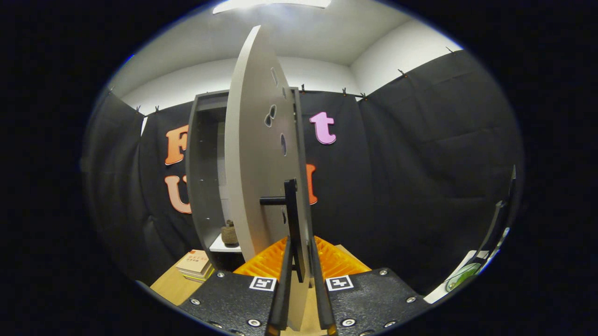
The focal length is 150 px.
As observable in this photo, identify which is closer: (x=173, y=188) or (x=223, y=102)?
(x=223, y=102)

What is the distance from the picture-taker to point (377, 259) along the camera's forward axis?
958 mm

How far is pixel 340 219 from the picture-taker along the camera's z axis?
3.214 ft

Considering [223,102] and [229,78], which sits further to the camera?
[229,78]

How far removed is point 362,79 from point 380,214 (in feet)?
5.518

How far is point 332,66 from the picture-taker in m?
1.402

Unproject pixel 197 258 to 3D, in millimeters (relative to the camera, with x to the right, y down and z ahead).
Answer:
(-573, 524, 551)

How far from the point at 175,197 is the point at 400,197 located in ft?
4.855

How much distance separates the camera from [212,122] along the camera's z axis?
591mm

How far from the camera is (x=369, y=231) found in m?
1.008

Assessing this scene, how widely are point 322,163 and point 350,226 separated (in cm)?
54.6

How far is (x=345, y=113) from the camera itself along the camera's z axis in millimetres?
1039

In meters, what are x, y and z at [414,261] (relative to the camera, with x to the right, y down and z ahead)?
(0.760, 0.683, 0.659)

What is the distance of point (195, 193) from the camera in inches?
16.25

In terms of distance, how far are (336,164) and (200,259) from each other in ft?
3.517

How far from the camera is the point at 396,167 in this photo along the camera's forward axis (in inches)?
35.00

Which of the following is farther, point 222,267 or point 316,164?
point 316,164
